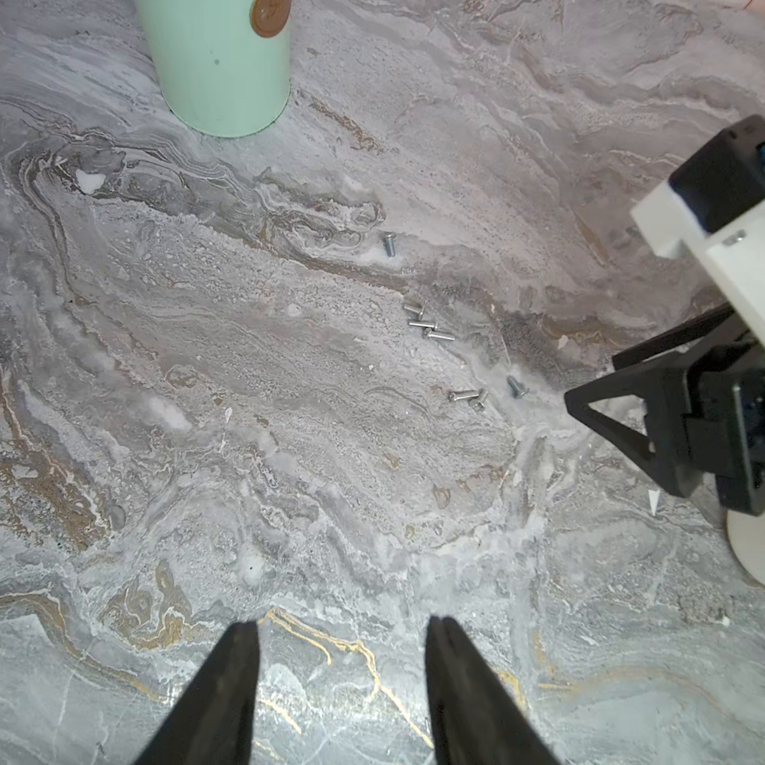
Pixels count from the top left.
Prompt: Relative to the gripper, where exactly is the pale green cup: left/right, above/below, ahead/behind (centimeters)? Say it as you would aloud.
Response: Eight centimetres left, then fourteen centimetres up, then twenty-nine centimetres forward.

